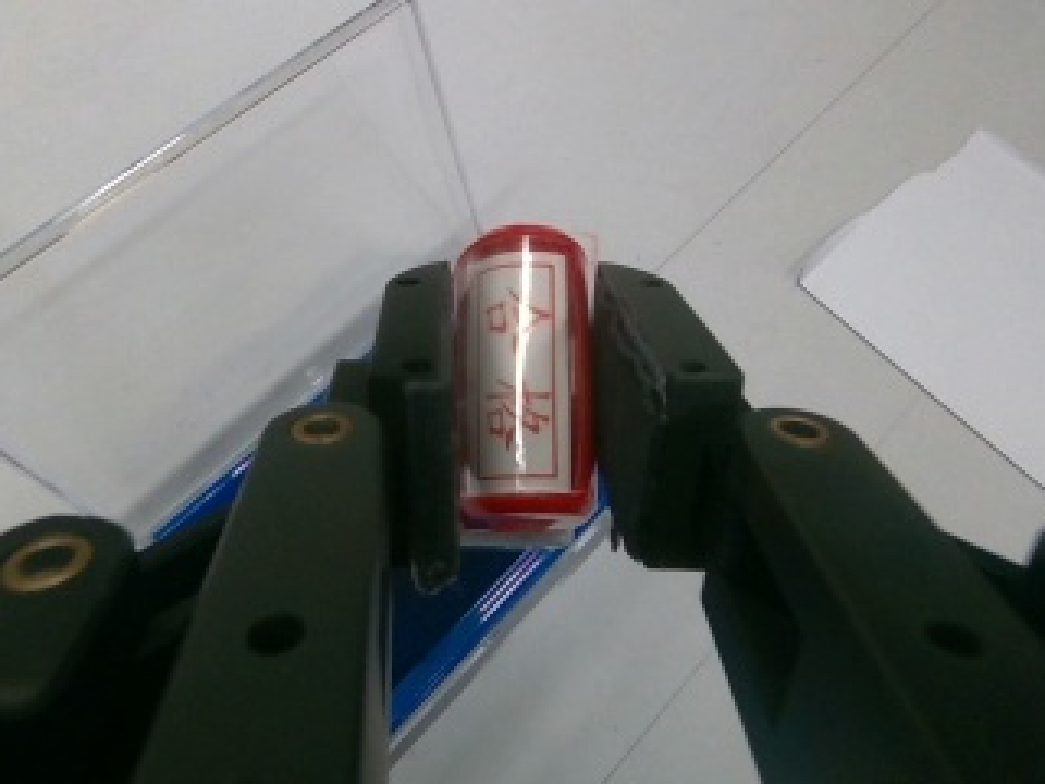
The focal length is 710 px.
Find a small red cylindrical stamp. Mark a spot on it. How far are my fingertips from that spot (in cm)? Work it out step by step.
Where the fingertips would meet: pixel (505, 361), depth ≈ 10.8 cm
Small red cylindrical stamp: pixel (524, 380), depth ≈ 10.5 cm
Forward = object depth - fingertip depth = 10.5 - 10.8 = -0.3 cm
Right of the fingertips ≈ 0.3 cm
Down from the fingertips ≈ 0.3 cm
Total distance = √(forward² + right² + down²) = √((-0.3)² + 0.3² + 0.3²) = 0.5 cm
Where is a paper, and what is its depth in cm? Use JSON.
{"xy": [984, 279], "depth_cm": 25.1}
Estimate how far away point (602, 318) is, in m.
0.109
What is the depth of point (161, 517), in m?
0.210
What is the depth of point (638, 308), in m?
0.099
